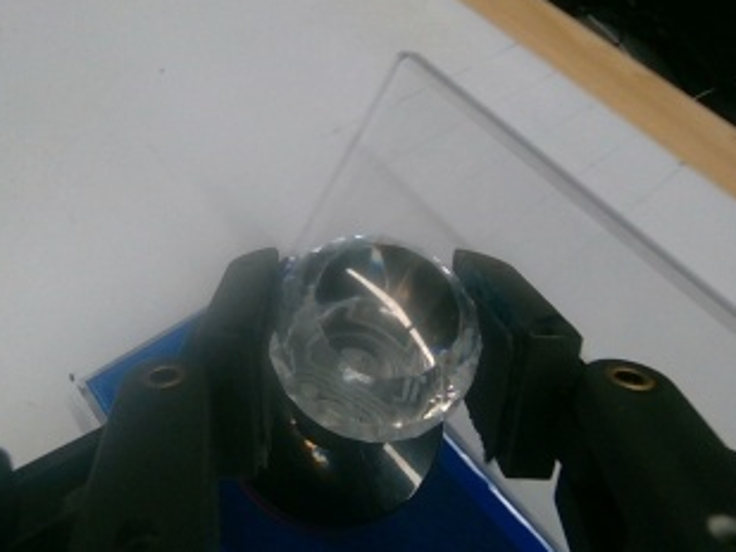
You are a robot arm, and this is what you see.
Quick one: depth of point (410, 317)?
approximately 8.9 centimeters
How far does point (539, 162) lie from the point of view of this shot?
approximately 27.6 centimeters
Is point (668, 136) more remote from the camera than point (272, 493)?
yes
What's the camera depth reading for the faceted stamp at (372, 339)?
approximately 8.7 centimeters
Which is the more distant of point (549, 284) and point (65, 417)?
point (549, 284)
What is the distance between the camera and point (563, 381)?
approximately 7.9 centimeters
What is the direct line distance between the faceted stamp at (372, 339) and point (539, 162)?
approximately 21.9 centimeters
